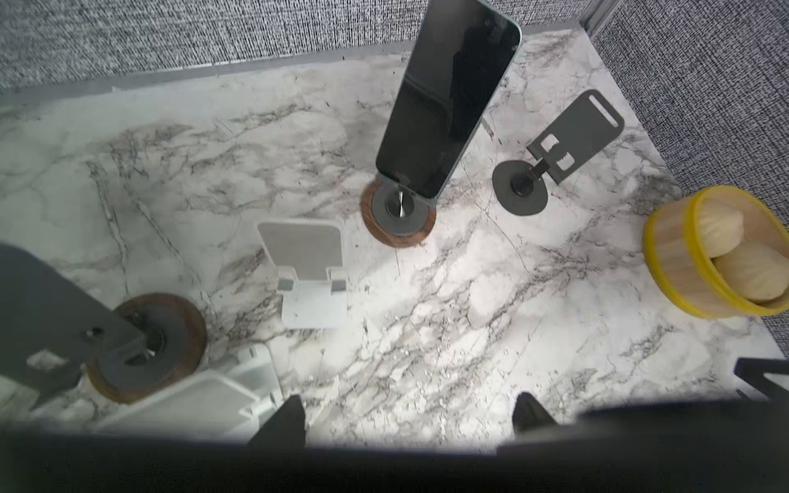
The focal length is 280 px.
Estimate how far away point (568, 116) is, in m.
0.308
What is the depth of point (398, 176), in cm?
27.7
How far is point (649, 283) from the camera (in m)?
0.386
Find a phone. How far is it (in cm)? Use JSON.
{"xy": [467, 45], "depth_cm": 20.2}
